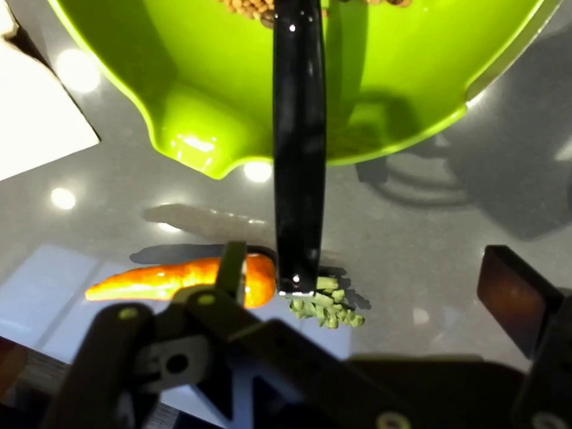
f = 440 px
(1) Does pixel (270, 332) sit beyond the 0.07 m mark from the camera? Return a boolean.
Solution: true
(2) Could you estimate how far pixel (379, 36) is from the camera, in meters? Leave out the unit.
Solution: 0.209
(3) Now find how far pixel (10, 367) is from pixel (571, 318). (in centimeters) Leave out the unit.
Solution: 277.2
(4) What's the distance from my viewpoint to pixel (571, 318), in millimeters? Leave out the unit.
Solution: 105
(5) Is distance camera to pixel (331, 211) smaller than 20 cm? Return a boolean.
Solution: false
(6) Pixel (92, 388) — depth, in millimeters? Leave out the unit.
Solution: 83
